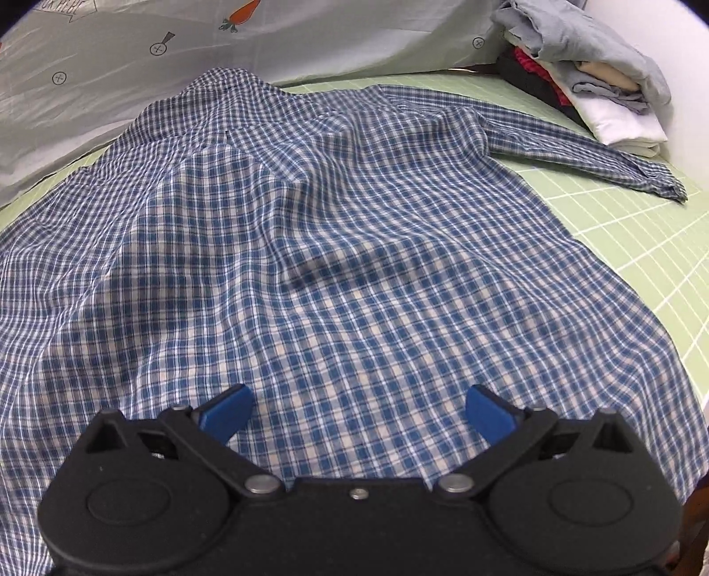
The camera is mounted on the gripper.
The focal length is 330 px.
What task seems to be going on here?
The robot seems to be handling laundry, perhaps getting ready to fold a garment.
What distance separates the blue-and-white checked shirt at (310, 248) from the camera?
18 cm.
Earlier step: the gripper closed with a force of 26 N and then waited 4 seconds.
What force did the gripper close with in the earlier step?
26 N
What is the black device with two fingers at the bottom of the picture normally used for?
Gripping and picking things up
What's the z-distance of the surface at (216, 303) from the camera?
18 cm.
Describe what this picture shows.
A black gripper with blue fingertips is over a blue and white checked garment spread on a green surface with white grid lines, with a pile of folded cloth at the back right.
